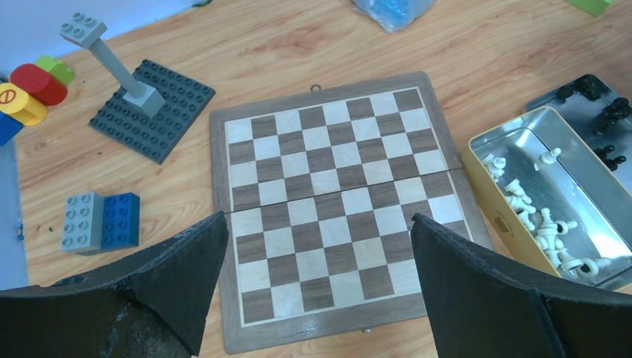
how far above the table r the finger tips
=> 22.4 centimeters
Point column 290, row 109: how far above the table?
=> 2.4 centimeters
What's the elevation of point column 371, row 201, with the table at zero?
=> 2.5 centimeters
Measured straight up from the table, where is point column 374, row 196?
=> 2.5 centimeters
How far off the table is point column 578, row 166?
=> 2.5 centimeters
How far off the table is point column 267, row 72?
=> 0.0 centimeters
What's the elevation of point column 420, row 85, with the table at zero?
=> 2.3 centimeters
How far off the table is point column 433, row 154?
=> 2.5 centimeters
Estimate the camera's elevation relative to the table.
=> 36.9 centimeters
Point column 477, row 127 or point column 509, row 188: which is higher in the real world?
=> point column 509, row 188
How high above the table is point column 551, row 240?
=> 2.7 centimeters
